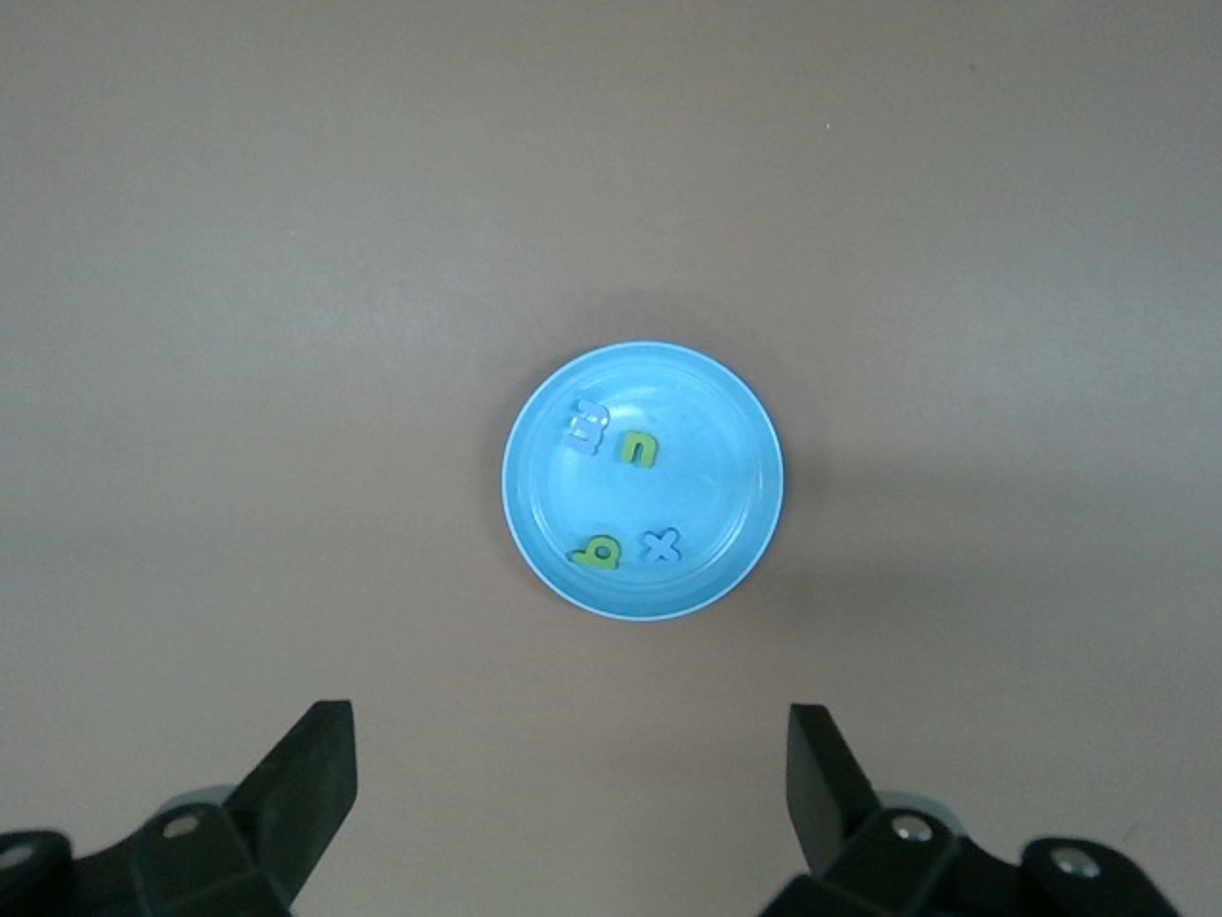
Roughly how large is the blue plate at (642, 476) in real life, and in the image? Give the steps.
True size ≈ 19.9 cm
Edges: (503, 481), (781, 481)
Size in the image = 781 - 503 = 278 px
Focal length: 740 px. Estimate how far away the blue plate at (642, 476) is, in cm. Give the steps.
Depth = focal length · true size / size in the image = 740 · 19.9 / 278 = 53.0 cm
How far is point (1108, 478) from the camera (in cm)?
55.9
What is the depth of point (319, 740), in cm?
13.4
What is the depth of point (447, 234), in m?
0.528
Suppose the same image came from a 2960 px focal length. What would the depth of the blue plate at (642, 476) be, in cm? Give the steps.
Depth = focal length · true size / size in the image = 2960 · 19.9 / 278 = 211.9 cm
